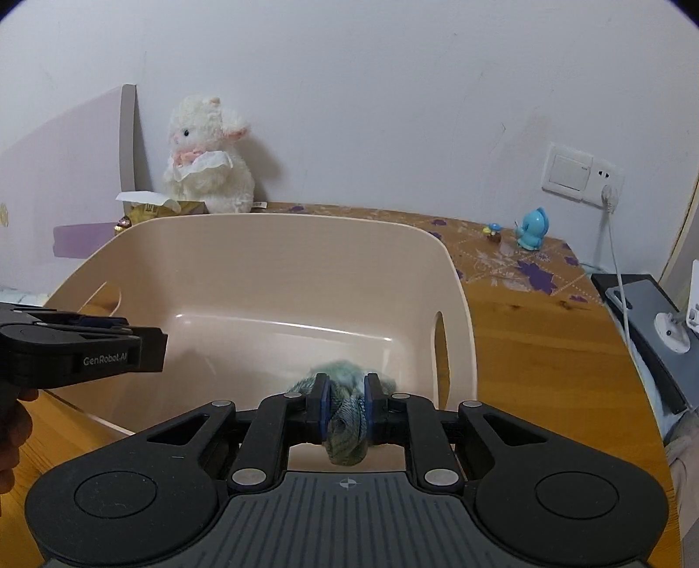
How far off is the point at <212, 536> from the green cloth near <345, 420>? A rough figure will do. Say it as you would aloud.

eighty-eight millimetres

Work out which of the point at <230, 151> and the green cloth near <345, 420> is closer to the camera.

the green cloth near <345, 420>

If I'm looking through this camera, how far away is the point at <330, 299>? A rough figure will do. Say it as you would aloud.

three hundred seven millimetres

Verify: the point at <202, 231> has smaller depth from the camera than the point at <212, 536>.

no

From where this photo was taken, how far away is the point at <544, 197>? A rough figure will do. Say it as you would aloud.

four hundred eighty-four millimetres

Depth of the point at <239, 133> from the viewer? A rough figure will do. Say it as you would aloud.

four hundred twenty-nine millimetres

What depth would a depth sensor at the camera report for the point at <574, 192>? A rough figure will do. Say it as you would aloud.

four hundred fifty-seven millimetres

